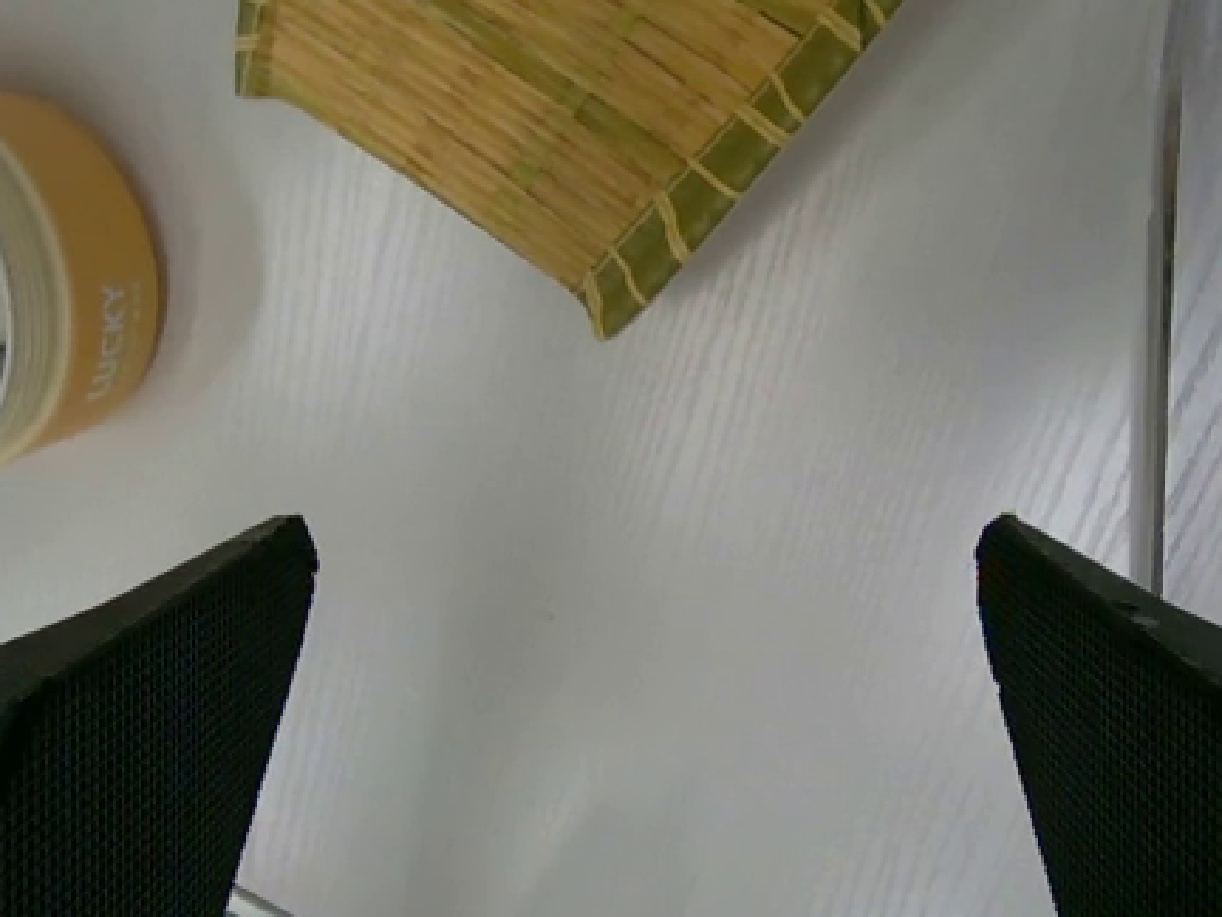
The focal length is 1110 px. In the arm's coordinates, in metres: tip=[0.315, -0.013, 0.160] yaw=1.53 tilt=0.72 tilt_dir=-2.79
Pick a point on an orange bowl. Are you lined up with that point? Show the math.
Orange bowl: at (103, 295)
Where the gripper would land if lowered vertically: (826, 352)
Offset right in the image ≈ -0.211 m
Offset up in the image ≈ 0.006 m
Image right, in the arm's axes = (cos(yaw), sin(yaw)) = (cos(1.53), sin(1.53)) = (0.041, 0.999)
Image up, in the arm's axes = (-sin(yaw), cos(yaw)) = (-0.999, 0.041)
Move = offset right × image right + offset up × image up = -0.211 × (0.041, 0.999) + 0.006 × (-0.999, 0.041) = (-0.015, -0.211) m
New position = tip + move = (0.315, -0.013) + (-0.015, -0.211) = (0.300, -0.224) m
Length of the move = √((-0.015)² + (-0.211)²) = 0.212 m
Lined up (within 0.02 m)? 0.212 ≥ 0.02, so no
